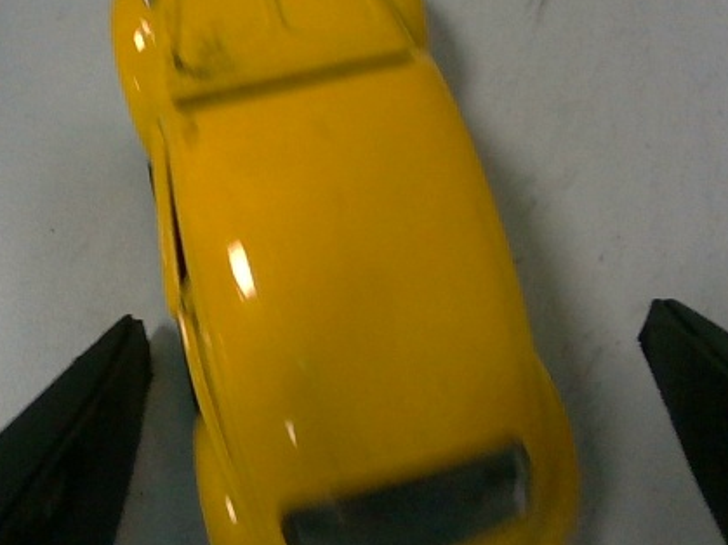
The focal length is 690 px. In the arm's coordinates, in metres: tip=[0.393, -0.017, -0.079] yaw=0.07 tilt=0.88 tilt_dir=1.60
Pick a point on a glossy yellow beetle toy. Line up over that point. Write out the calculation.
Glossy yellow beetle toy: at (336, 271)
Spot straight below the gripper: (364, 330)
Gap right in the picture ≈ -0.007 m
Gap up in the picture ≈ 0.003 m
Picture right, in the arm's axes = (cos(yaw), sin(yaw)) = (cos(0.07), sin(0.07)) = (0.998, 0.070)
Picture up, in the arm's axes = (-sin(yaw), cos(yaw)) = (-0.070, 0.998)
Move = gap right × picture right + gap up × picture up = -0.007 × (0.998, 0.070) + 0.003 × (-0.070, 0.998) = (-0.007, 0.003) m
New position = tip + move = (0.393, -0.017) + (-0.007, 0.003) = (0.386, -0.014) m
Length of the move = √((-0.007)² + 0.003²) = 0.008 m
Lined up before moving (within 0.02 m)? 0.008 < 0.02, so yes
